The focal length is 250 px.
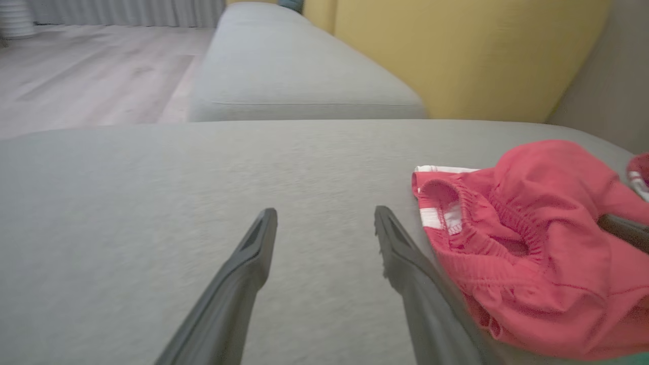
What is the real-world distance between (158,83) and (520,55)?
1663 mm

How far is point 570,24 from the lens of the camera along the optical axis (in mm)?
467

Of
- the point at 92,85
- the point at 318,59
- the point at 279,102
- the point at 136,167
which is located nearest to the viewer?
the point at 136,167

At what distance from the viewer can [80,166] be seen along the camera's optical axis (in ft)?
0.75

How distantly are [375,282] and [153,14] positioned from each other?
376.0 cm

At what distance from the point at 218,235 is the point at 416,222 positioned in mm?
154

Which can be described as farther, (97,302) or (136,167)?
(136,167)

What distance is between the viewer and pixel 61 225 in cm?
17.2

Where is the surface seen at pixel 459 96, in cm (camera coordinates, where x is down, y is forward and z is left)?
(-22.8, 57.5, -31.8)

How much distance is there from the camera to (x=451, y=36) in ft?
1.86

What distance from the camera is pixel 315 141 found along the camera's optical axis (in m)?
0.30

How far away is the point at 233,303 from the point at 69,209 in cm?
21.2

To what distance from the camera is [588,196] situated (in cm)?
15.6

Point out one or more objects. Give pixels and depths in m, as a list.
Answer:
- garment [533, 243]: 0.151 m
- yellow backrest [456, 50]: 0.557 m

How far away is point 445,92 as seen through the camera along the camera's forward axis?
598 mm

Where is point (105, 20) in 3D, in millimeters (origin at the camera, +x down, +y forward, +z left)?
(-1894, 2541, 2382)

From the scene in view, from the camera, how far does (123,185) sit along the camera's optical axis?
0.21 metres

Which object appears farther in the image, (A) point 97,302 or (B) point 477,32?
(B) point 477,32
